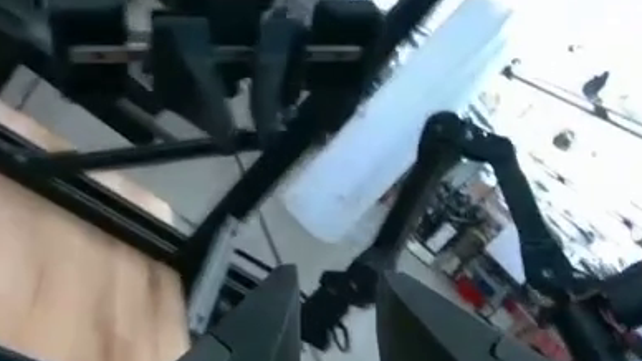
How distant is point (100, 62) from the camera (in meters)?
0.288

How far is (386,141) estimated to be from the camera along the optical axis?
388.8 cm

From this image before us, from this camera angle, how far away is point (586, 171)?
4.651 meters

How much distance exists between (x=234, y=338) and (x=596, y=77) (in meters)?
5.209

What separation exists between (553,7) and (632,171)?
1.580 m

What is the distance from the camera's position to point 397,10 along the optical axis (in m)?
0.754

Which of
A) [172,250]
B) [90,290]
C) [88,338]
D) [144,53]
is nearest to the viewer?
[144,53]

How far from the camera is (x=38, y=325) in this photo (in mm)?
465

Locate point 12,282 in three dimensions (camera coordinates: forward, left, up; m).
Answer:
(0.483, 0.290, -0.096)

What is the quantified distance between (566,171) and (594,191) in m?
0.280

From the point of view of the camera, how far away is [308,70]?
1.101ft

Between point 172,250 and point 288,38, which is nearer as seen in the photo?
point 288,38

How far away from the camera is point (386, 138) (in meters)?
3.887

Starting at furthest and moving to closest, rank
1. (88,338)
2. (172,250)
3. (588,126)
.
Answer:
(588,126) → (172,250) → (88,338)

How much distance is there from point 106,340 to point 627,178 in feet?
15.614

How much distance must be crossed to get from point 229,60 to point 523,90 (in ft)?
16.608

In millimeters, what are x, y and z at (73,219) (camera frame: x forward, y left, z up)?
(649, 309, -48)

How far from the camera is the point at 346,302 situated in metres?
0.851

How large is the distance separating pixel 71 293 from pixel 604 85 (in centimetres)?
481.9

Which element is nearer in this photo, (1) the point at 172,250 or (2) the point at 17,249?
(2) the point at 17,249

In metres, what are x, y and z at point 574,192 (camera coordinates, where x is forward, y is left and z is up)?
(4.720, -2.175, -0.110)

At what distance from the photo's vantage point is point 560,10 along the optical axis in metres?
4.825
